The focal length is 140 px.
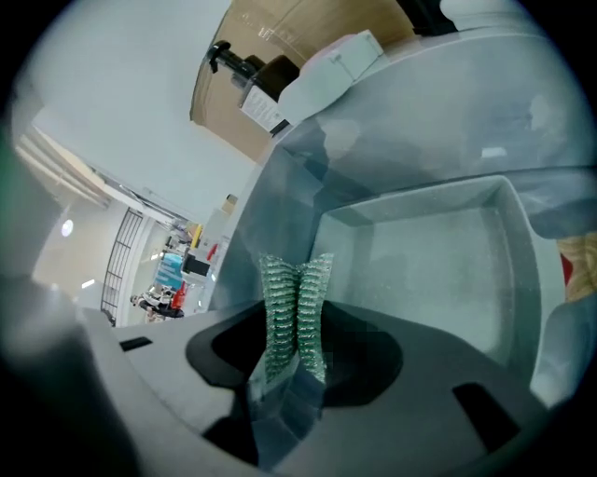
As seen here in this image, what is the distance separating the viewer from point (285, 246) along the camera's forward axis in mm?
140

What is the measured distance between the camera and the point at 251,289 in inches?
4.50

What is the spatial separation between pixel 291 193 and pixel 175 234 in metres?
5.019

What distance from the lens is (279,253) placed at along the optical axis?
135 mm

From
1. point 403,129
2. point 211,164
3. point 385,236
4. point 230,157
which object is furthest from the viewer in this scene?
point 211,164

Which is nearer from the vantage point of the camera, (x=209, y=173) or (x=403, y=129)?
(x=403, y=129)

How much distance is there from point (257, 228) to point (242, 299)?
0.063 meters

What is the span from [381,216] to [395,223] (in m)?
0.017

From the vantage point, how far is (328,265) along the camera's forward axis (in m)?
0.101

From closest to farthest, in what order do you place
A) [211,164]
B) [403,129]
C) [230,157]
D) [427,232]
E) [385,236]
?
1. [403,129]
2. [427,232]
3. [385,236]
4. [230,157]
5. [211,164]

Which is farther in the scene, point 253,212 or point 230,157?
point 230,157

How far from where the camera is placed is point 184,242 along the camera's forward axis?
359.8 cm

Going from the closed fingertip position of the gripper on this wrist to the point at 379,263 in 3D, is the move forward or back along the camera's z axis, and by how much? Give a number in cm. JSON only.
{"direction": "forward", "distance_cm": 2.8}

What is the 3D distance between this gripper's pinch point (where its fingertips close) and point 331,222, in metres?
0.106

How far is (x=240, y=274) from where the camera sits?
0.358 ft

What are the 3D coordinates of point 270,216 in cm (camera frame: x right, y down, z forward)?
(-2.4, -1.6, 13.2)

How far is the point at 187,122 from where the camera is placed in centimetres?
28.5

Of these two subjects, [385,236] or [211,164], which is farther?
[211,164]

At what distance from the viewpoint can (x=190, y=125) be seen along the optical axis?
11.61 inches

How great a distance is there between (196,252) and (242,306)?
101.3cm

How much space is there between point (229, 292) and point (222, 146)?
0.446 metres

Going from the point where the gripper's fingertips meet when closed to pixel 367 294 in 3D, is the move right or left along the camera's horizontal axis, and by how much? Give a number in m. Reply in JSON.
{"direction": "right", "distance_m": 0.080}

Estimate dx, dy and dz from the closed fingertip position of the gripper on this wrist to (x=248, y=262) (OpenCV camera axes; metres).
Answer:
(-0.034, -0.028, 0.008)

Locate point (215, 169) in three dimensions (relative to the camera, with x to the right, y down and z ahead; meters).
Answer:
(-0.324, -0.257, 0.490)

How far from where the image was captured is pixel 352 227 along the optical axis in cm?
17.3

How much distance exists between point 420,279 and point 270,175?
0.173m

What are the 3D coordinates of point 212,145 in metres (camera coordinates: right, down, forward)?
(-0.270, -0.280, 0.367)
